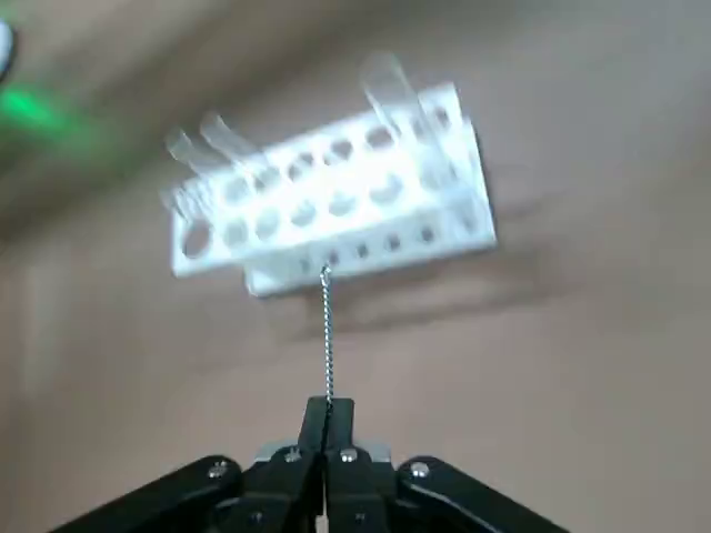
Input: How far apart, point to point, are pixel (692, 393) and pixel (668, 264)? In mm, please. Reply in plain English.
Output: As the crow flies, pixel (692, 393) to pixel (668, 264) is 78 millimeters.
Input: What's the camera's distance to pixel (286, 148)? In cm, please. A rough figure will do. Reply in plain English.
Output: In this image, the depth of pixel (286, 148) is roughly 30 centimeters.
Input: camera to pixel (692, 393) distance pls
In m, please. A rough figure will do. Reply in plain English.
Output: From the lens, pixel (692, 393) is about 0.25 meters away.
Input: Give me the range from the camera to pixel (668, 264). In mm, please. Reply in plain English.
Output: Pixel (668, 264) appears at a camera distance of 268 millimeters.
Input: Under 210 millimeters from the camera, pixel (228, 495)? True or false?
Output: True
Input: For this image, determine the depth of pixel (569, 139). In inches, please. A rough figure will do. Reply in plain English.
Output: The z-distance from the camera to pixel (569, 139) is 12 inches.
